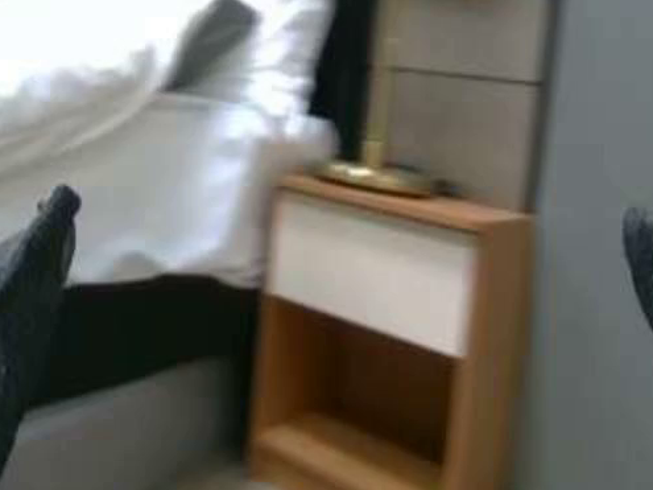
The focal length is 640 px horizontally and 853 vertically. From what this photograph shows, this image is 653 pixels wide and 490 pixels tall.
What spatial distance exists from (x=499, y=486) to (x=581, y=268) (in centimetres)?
33.7

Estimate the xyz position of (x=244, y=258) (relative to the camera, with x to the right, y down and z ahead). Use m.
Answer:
(-0.142, 0.018, 1.081)

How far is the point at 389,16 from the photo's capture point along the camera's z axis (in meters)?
1.154

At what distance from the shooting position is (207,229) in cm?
99.6

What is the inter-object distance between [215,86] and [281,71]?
0.157m

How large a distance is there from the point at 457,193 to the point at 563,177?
197 millimetres

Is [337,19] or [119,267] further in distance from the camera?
[337,19]

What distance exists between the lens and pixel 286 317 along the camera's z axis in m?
1.198

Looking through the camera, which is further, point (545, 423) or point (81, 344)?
point (545, 423)

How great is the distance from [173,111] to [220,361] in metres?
0.392

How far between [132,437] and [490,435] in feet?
1.938

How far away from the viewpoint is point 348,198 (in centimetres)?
103.1

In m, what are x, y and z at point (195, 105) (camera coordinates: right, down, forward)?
(-0.204, -0.159, 0.983)

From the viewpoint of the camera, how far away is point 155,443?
3.410 ft

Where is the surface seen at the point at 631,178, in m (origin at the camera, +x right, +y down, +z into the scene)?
(0.499, -0.081, 1.081)

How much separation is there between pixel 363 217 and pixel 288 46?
1.081ft

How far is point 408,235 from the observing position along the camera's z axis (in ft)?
3.220

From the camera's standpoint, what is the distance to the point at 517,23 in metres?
1.167

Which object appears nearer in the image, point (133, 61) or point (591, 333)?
point (133, 61)

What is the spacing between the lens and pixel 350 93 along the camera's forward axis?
4.375ft

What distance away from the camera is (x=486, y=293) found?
97.8 centimetres
